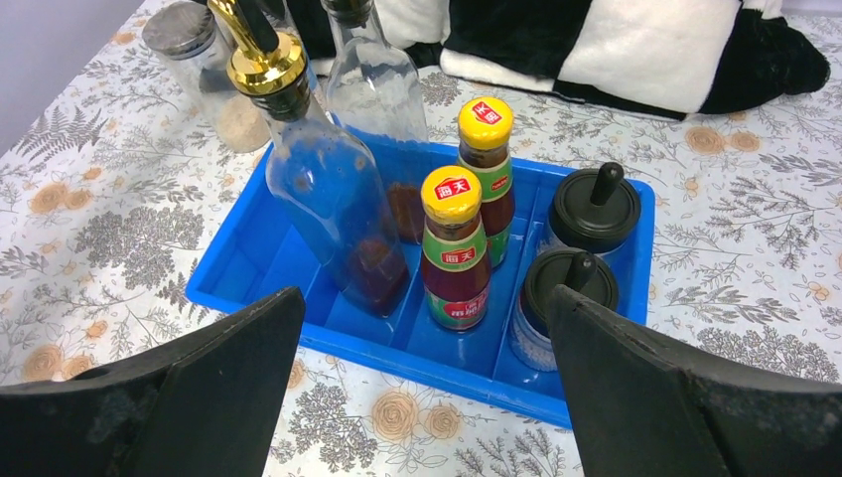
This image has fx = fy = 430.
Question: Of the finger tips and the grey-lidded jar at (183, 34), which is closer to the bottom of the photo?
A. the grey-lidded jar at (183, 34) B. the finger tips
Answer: B

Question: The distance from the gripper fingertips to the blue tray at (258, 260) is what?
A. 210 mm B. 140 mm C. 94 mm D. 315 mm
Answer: D

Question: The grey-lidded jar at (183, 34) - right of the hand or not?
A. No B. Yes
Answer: A

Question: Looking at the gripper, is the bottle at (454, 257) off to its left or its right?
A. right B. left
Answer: A

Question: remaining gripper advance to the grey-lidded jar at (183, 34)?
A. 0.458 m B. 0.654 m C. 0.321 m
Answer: C

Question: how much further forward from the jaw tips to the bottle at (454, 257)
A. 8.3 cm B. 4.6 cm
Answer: A

